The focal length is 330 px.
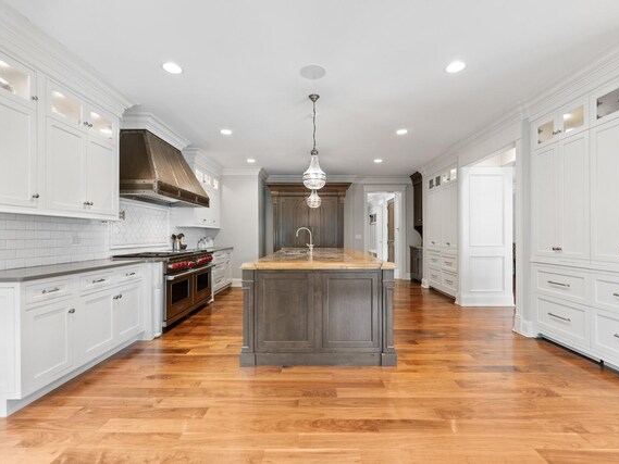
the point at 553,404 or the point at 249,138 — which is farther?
the point at 249,138

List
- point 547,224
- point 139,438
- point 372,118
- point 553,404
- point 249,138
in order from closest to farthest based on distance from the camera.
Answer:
point 139,438, point 553,404, point 547,224, point 372,118, point 249,138

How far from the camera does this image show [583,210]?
9.65 feet

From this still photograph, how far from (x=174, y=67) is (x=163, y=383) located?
8.67ft

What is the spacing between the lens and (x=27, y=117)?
2.40 meters

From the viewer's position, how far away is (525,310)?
369 cm

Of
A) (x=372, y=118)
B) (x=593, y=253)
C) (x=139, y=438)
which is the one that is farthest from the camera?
(x=372, y=118)

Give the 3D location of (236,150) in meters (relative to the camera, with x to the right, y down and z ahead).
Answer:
(-1.28, -1.43, 5.74)

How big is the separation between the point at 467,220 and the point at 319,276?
11.4ft

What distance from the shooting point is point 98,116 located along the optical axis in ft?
10.7

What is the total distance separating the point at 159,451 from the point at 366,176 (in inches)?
287

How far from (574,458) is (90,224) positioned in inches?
169

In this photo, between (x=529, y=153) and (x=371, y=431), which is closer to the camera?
(x=371, y=431)

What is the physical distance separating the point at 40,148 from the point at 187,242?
3.61 metres

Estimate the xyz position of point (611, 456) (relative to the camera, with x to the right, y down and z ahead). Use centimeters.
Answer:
(154, 115, 166)

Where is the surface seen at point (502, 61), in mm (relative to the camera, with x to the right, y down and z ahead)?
(1635, -1451, 2769)

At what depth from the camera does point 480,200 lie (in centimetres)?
526

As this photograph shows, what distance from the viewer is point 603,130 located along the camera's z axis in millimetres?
2737

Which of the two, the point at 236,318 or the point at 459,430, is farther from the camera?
the point at 236,318

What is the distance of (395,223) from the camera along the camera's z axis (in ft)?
29.7

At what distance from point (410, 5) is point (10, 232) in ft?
11.0

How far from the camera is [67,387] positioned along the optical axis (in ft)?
8.01

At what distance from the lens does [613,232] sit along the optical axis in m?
2.65
